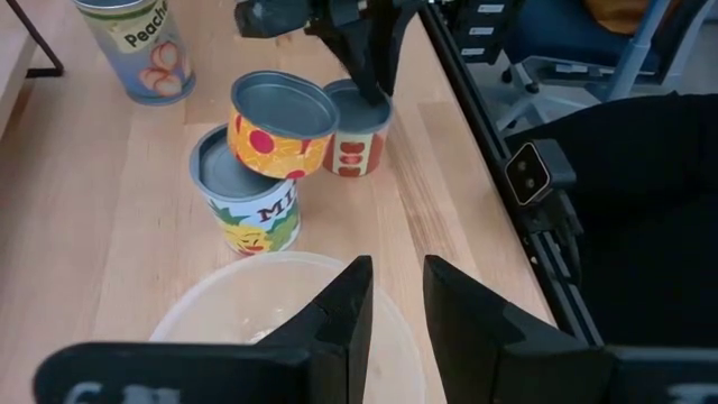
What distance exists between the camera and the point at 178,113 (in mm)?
348

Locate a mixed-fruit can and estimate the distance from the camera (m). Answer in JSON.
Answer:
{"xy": [249, 213], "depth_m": 0.225}

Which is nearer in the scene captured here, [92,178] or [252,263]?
[252,263]

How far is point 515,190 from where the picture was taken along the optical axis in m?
0.321

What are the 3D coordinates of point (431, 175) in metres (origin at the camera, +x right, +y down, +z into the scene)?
(0.065, -0.028, 0.342)

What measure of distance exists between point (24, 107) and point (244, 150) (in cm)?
28.3

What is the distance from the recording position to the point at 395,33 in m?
0.284

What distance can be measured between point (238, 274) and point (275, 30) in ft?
0.496

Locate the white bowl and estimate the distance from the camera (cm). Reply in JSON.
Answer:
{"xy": [258, 308], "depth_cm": 25.1}

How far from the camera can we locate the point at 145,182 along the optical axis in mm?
305

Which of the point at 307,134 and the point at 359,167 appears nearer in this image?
the point at 307,134

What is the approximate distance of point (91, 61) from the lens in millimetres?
374

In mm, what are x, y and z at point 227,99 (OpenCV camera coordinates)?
(-137, -107, 365)

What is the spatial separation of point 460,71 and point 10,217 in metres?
0.445

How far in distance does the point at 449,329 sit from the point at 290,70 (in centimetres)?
37.5

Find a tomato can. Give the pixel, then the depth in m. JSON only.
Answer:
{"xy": [356, 147], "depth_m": 0.297}

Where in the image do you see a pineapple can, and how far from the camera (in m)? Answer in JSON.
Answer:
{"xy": [282, 124], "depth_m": 0.211}

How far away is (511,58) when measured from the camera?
1.048 meters

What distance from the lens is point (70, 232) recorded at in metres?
0.276

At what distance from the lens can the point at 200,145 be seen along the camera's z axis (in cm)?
22.6

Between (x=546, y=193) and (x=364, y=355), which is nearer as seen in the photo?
(x=364, y=355)
